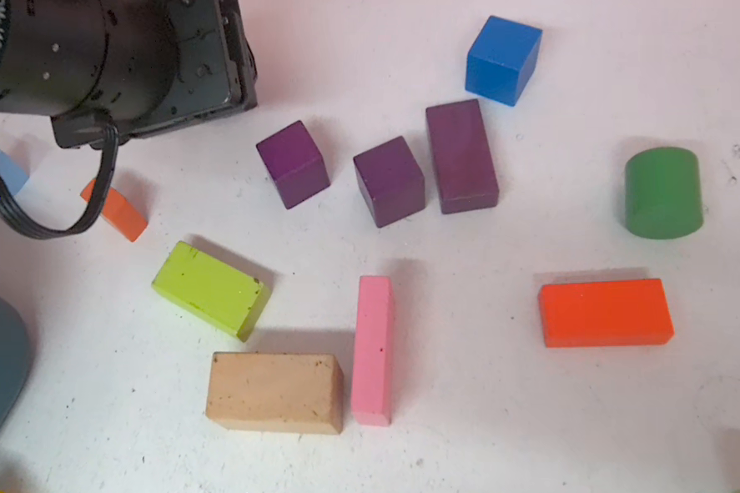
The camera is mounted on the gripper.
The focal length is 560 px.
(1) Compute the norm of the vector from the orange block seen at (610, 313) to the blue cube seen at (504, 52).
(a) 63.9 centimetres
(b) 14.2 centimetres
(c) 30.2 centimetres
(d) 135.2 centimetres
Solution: b
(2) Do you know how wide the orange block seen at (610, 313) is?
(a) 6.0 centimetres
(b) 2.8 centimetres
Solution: b
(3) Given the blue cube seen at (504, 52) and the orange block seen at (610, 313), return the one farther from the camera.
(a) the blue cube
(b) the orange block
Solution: a
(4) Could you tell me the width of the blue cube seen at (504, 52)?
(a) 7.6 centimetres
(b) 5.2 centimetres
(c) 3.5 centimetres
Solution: c
